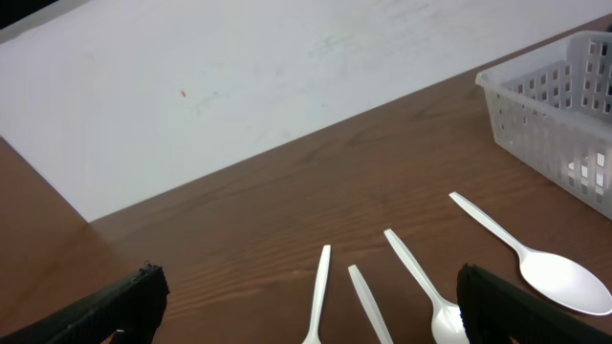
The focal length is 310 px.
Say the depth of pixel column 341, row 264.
~316mm

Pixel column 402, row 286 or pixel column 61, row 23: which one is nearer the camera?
Pixel column 402, row 286

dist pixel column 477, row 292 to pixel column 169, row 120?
~591mm

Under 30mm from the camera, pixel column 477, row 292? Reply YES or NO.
NO

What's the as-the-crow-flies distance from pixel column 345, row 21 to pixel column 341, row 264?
~393mm

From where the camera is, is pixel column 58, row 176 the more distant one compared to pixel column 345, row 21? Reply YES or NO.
YES

